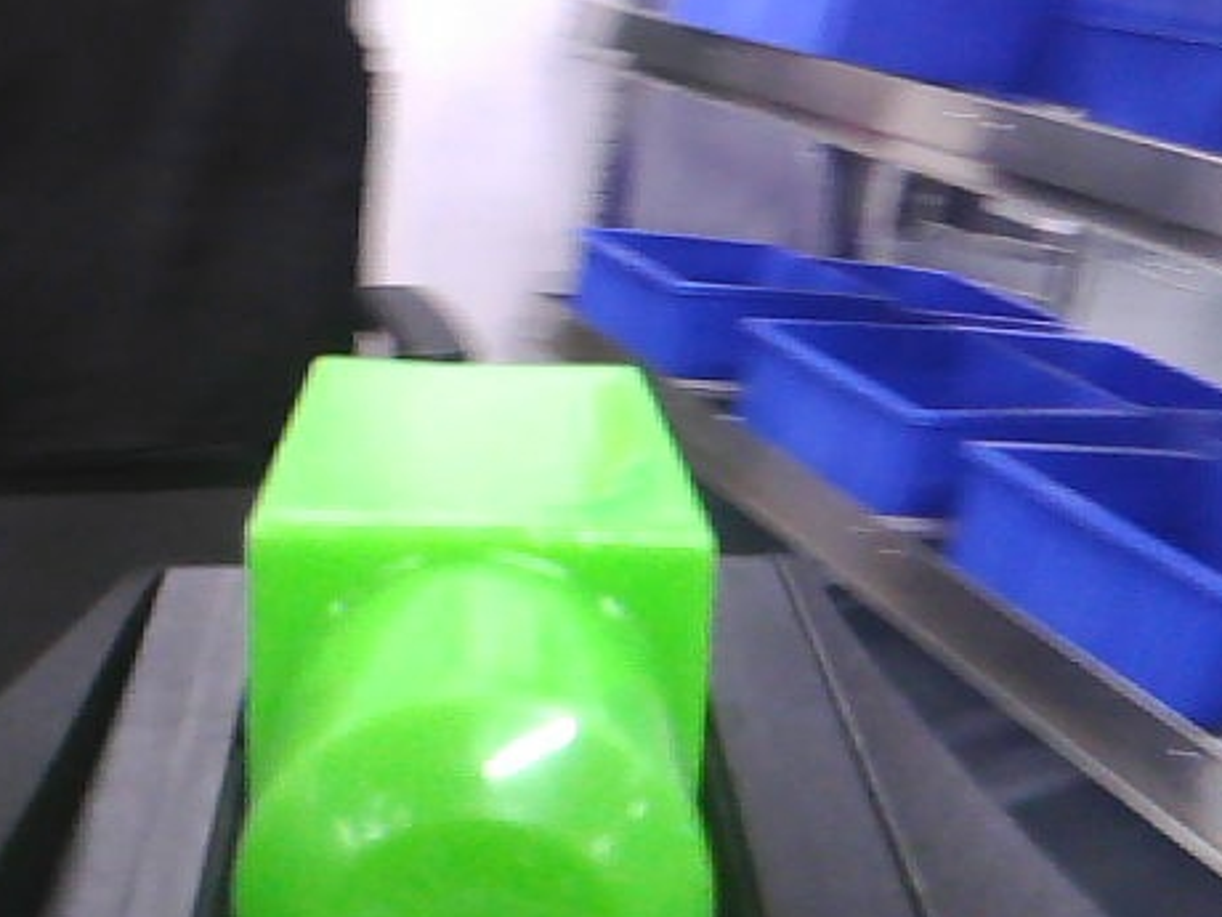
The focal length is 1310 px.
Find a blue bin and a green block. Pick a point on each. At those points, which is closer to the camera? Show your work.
Blue bin: at (1175, 567), depth ≈ 133.1 cm
Green block: at (484, 548), depth ≈ 8.3 cm
Compare the depths: 8.3 < 133.1
Closer: green block
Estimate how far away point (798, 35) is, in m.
1.78
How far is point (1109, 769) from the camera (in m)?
1.34
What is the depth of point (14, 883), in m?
0.07
